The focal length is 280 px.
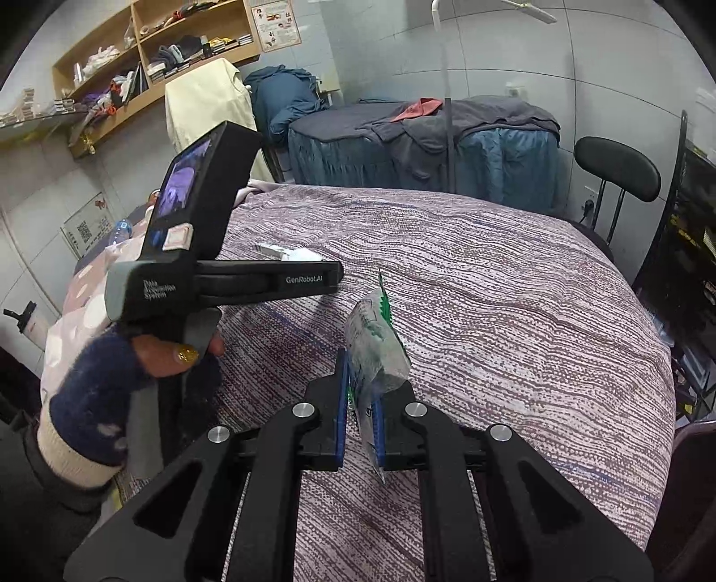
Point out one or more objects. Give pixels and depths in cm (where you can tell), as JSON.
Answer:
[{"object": "bed", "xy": [492, 291], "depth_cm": 17.1}, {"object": "cream garment", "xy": [210, 107], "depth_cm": 102.4}, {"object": "green-printed packet", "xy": [376, 353], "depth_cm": 8.9}, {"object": "black stool", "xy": [617, 172]}, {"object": "printed chart", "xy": [275, 22]}]

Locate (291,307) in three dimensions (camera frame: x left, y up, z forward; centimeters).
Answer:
(5.7, -1.5, 22.5)

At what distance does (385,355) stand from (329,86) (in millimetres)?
2842

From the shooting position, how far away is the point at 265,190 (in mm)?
615

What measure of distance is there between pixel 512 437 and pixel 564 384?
82 mm

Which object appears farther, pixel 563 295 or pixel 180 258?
pixel 563 295

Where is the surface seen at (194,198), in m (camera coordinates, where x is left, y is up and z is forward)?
(0.076, 0.042, 0.106)

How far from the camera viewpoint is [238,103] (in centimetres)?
106.8

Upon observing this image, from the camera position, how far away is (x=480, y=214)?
235 millimetres

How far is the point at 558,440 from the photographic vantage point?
0.093m

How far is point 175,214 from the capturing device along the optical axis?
0.109m

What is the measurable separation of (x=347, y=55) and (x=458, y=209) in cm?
249.0

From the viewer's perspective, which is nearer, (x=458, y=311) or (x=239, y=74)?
(x=458, y=311)

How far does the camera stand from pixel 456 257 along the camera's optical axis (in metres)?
0.207

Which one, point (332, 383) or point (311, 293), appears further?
point (311, 293)

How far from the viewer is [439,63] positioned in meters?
1.042

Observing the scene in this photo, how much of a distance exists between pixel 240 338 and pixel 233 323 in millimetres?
23

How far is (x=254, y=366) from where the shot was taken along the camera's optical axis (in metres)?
0.193
